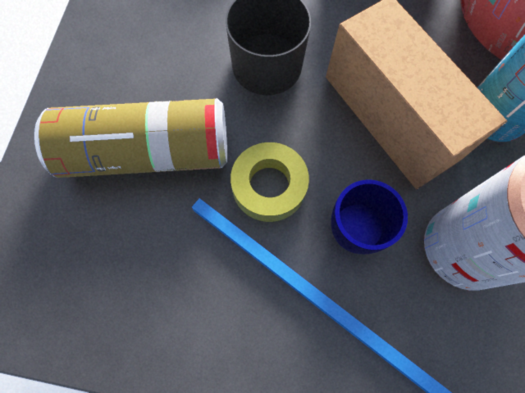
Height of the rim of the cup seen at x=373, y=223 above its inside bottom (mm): 39
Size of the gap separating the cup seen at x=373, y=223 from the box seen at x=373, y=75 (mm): 33
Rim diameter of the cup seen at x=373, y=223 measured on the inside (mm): 44
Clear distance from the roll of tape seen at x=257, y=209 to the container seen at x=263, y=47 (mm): 53
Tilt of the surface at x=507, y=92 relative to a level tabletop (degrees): 90
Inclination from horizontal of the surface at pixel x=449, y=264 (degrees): 90
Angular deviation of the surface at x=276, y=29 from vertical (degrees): 2
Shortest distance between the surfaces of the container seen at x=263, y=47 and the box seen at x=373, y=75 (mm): 21
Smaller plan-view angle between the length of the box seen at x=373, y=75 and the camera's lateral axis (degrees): 57
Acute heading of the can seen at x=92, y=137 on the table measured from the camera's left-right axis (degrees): 4
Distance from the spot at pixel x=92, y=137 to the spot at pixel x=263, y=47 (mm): 172
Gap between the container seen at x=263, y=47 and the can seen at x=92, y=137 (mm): 36
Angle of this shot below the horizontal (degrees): 72
